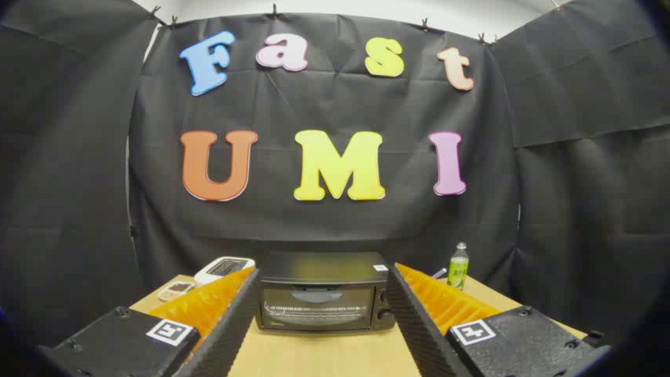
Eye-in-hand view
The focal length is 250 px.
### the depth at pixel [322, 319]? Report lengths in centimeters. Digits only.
50.2

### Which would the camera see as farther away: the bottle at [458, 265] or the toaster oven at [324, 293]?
bottle

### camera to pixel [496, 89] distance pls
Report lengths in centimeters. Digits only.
106.0

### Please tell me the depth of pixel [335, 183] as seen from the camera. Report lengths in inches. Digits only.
38.0

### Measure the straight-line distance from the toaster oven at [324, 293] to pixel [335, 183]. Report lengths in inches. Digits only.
21.7

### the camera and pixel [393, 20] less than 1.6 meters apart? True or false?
true

